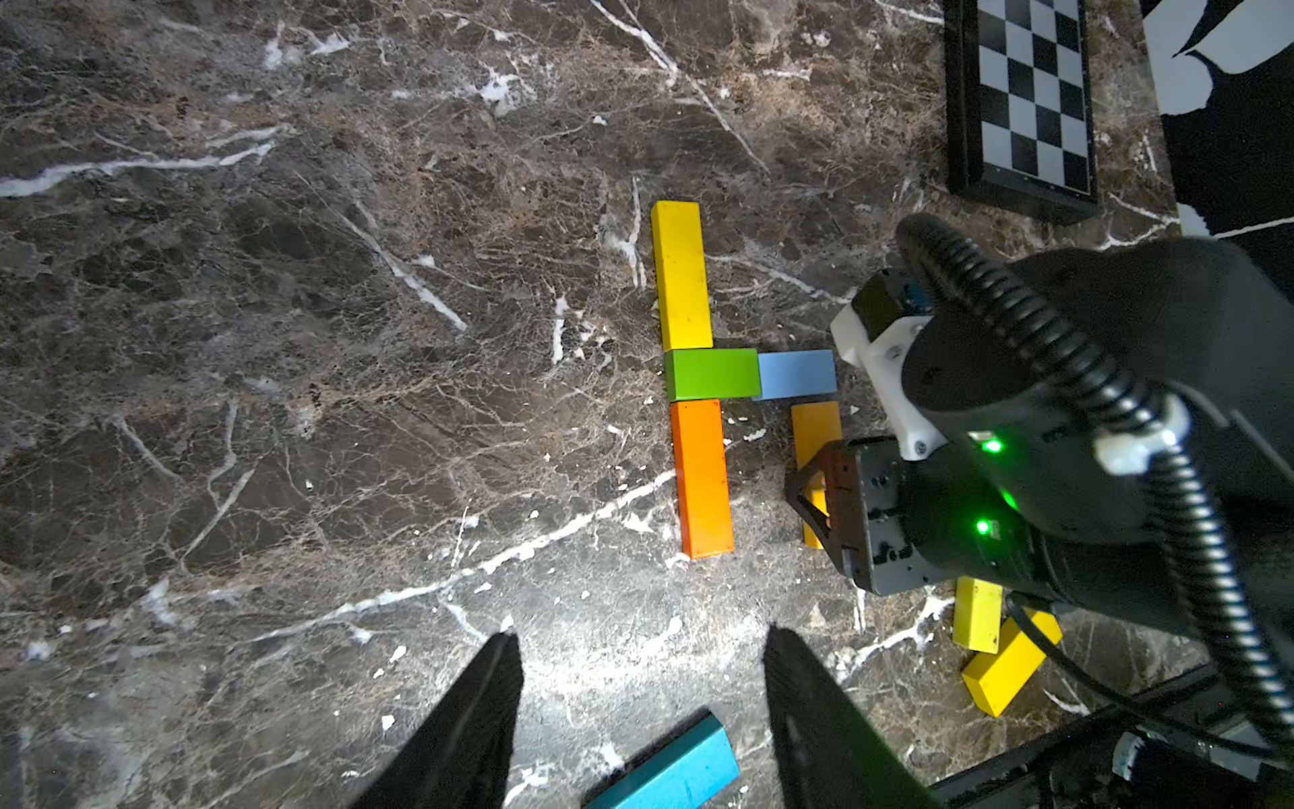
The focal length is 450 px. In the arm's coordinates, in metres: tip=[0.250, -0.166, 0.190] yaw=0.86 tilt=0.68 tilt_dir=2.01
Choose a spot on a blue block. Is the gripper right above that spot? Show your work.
Blue block: at (797, 375)
Going straight down, the gripper lands at: (542, 532)
Gap right in the image ≈ 0.166 m
Gap up in the image ≈ 0.091 m
Image right, in the arm's axes = (cos(yaw), sin(yaw)) = (cos(0.86), sin(0.86)) = (0.652, 0.758)
Image up, in the arm's axes = (-sin(yaw), cos(yaw)) = (-0.758, 0.652)
Move = gap right × image right + gap up × image up = 0.166 × (0.652, 0.758) + 0.091 × (-0.758, 0.652) = (0.039, 0.185) m
Target = tip + move = (0.250, -0.166) + (0.039, 0.185) = (0.289, 0.019) m
Distance to move = √(0.039² + 0.185²) = 0.189 m
Lined up (within 0.02 m)? 0.189 ≥ 0.02, so no
